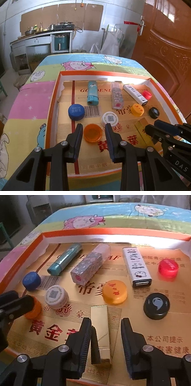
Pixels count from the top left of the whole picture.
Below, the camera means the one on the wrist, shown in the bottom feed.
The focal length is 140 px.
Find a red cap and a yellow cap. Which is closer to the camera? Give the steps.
Red cap: pixel (168, 267), depth ≈ 17.8 cm
Yellow cap: pixel (114, 291), depth ≈ 15.8 cm
Comparison: 15.8 < 17.8
Closer to the camera: yellow cap
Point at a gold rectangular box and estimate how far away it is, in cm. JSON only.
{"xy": [102, 330], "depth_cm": 12.9}
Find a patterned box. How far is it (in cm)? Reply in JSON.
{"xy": [90, 264], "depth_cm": 18.2}
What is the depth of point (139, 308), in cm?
15.7
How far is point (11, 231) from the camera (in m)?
2.02
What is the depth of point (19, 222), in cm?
215.8
